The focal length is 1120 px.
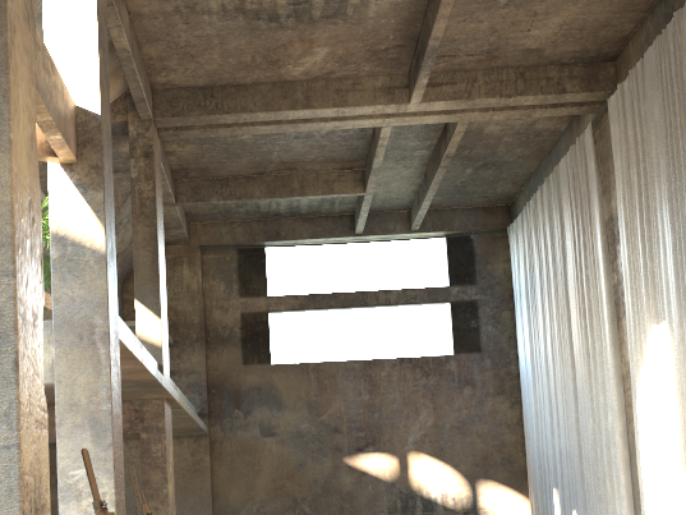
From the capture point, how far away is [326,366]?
94.5ft

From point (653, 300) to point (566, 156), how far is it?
19.3 feet

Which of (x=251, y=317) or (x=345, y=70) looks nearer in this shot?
(x=345, y=70)

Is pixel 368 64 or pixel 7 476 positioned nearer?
pixel 7 476

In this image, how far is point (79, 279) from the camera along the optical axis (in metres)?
12.0

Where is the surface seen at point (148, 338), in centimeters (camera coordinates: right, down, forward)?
(-336, 138, 1924)

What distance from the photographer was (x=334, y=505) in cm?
2803

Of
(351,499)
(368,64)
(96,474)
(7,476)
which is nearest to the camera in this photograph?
(7,476)

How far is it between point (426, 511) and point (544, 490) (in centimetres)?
357

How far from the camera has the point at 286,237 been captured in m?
29.2

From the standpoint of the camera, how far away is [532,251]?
87.3 feet

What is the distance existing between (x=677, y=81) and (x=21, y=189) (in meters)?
13.7

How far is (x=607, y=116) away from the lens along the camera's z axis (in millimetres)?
21296

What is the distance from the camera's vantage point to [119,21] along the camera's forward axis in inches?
640

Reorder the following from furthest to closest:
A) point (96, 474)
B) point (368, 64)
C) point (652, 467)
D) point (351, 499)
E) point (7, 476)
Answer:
1. point (351, 499)
2. point (368, 64)
3. point (652, 467)
4. point (96, 474)
5. point (7, 476)

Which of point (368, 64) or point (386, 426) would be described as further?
point (386, 426)

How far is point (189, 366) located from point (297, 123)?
9.48 metres

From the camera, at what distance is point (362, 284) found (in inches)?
2305

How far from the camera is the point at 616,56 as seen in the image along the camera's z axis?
20593 millimetres

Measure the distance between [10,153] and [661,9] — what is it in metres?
15.1

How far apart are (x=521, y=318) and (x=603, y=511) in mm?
7390

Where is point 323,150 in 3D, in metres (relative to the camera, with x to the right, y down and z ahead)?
(-0.43, -2.23, 24.25)

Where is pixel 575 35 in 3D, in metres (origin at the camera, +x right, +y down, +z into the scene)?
(3.77, -3.59, 19.54)
